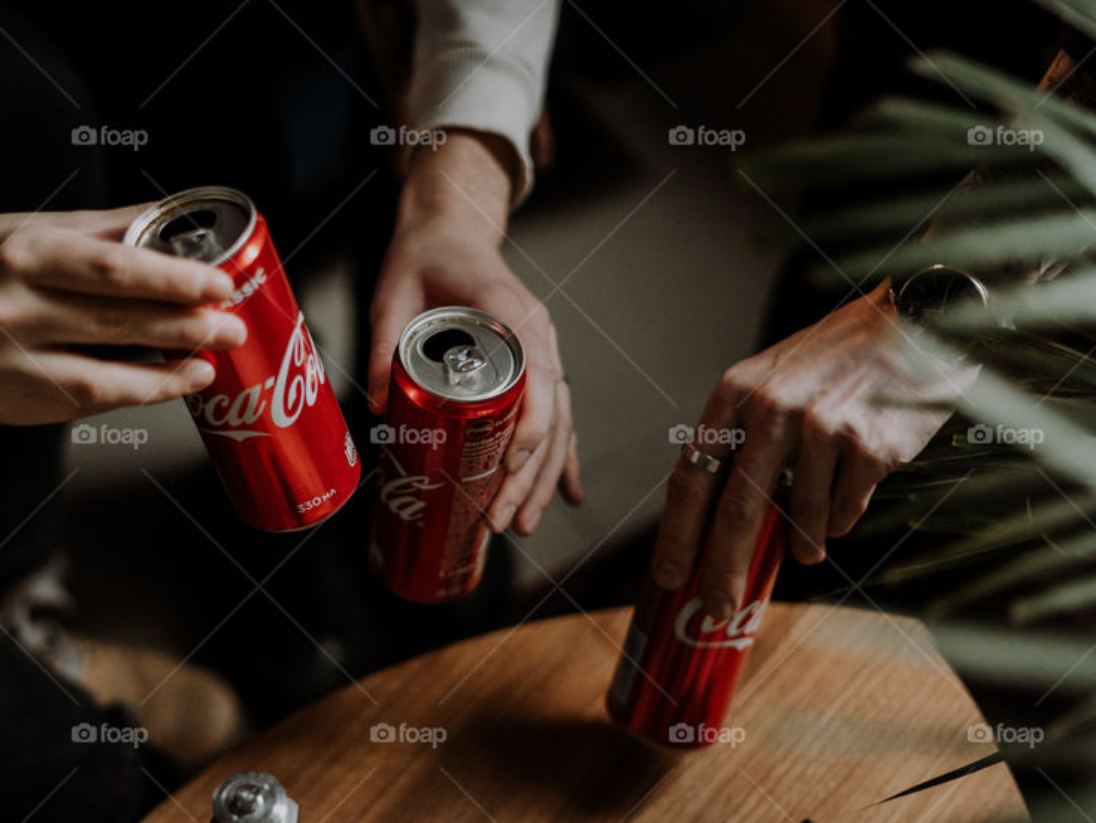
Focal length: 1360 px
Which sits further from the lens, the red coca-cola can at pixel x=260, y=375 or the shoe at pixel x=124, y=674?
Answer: the shoe
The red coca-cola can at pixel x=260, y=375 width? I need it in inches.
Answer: about 2.3 inches
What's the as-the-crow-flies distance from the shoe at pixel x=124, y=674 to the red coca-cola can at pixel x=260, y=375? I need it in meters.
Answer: about 0.472 meters
